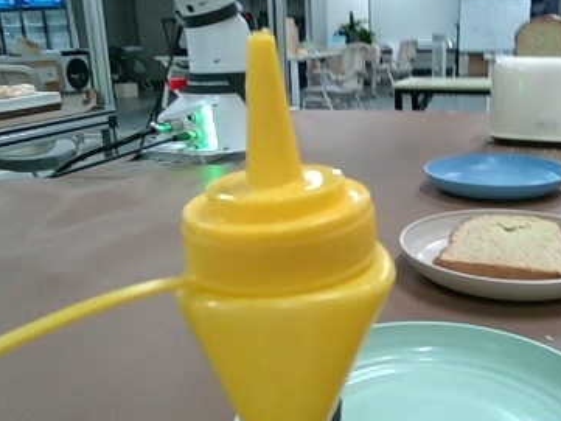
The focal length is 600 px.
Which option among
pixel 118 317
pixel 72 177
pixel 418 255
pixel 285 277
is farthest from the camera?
pixel 72 177

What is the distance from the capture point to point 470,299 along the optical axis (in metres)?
0.476

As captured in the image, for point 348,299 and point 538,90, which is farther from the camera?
point 538,90

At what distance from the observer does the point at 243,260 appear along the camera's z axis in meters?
0.110

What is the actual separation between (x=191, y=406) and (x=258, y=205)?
0.284 metres

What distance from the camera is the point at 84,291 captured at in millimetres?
538

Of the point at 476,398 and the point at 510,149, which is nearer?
the point at 476,398

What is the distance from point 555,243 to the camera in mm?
526

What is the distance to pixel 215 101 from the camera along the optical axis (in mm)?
1084

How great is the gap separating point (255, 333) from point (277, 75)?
4.8 centimetres

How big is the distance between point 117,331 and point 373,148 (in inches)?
29.72

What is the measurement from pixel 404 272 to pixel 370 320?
17.18 inches

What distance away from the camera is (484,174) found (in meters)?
0.834

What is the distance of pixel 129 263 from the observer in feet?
1.967

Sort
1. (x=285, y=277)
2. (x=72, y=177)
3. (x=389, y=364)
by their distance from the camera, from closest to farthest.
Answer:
(x=285, y=277)
(x=389, y=364)
(x=72, y=177)

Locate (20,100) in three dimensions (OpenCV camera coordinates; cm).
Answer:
(-81.1, -34.8, 199.3)

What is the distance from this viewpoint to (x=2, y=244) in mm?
676

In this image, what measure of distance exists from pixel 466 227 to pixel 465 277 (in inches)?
5.29

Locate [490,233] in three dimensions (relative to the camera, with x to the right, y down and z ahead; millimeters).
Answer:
(204, 23, 567)

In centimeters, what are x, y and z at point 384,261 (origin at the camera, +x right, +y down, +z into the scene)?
(2.0, 1.0, 11.6)

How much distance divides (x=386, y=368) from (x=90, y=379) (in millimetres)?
190

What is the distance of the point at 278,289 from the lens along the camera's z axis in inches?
4.31

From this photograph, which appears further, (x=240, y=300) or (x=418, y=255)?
(x=418, y=255)
